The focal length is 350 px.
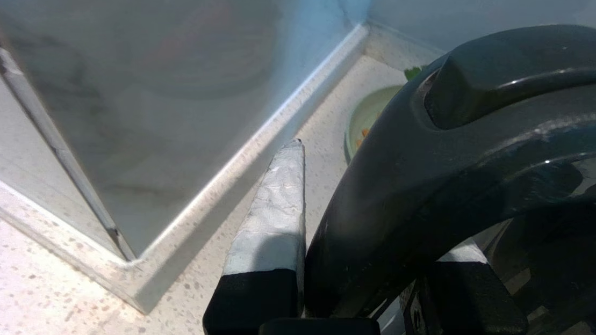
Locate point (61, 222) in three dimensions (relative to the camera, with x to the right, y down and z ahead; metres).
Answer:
(-0.165, 0.039, 0.249)

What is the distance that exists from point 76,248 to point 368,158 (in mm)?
235

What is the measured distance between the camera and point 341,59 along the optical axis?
43.1 centimetres

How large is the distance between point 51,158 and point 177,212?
119 mm

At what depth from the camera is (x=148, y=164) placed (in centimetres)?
19.6

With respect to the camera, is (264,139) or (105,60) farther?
(264,139)

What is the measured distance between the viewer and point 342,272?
0.09 metres

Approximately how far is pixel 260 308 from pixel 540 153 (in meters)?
0.06

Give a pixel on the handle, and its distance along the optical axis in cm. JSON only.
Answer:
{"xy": [399, 197], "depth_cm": 7.5}

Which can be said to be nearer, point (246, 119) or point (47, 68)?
point (47, 68)

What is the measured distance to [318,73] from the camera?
405 mm

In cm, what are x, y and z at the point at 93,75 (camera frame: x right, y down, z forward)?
(-7.7, -3.5, 13.5)

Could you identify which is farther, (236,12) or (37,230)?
(37,230)

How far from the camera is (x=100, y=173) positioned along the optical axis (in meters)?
0.17

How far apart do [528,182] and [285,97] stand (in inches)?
12.15

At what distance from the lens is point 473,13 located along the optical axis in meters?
0.40

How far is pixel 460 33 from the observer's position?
0.42m

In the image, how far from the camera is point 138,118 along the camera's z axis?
170mm
